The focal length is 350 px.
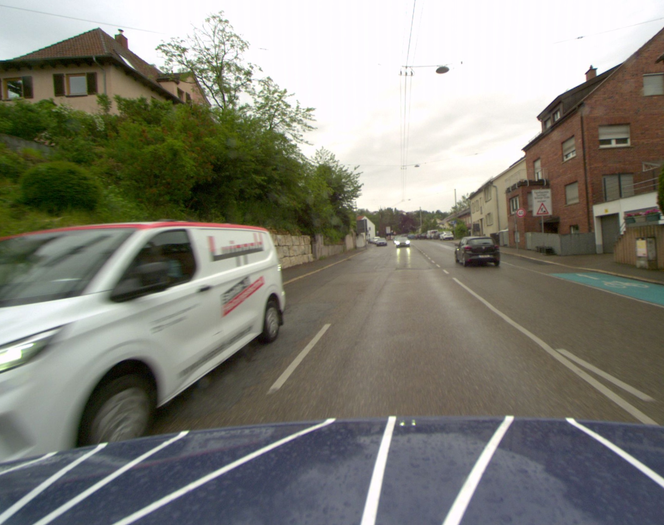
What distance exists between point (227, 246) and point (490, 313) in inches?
218

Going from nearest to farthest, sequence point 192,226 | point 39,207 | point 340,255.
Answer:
point 39,207
point 192,226
point 340,255

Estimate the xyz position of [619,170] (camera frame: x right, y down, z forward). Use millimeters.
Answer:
(16197, -5104, 16743)

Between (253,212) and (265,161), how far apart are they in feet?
10.4

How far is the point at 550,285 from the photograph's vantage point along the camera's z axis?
34.7 feet

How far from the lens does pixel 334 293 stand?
11.6 m

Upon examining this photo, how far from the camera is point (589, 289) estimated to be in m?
9.37

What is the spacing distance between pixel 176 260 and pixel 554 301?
8.53m

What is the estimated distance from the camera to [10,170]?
11099mm

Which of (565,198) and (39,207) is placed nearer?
(39,207)

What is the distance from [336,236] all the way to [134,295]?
112 feet

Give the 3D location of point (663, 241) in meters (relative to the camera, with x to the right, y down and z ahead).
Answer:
(11.35, -0.67, 10.03)

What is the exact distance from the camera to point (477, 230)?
44.4 meters

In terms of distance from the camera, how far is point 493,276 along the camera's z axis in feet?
43.5

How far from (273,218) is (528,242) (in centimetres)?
1777

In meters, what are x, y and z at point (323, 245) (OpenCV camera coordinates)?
(-0.44, -1.48, 30.45)

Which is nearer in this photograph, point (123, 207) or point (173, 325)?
point (173, 325)

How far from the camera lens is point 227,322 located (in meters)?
4.65

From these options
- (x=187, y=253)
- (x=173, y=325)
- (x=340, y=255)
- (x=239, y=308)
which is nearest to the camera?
(x=173, y=325)

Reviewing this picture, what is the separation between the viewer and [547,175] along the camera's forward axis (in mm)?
22879

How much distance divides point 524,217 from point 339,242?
833 inches

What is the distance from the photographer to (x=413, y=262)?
74.6 ft

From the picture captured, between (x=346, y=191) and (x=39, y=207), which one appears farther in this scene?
(x=346, y=191)
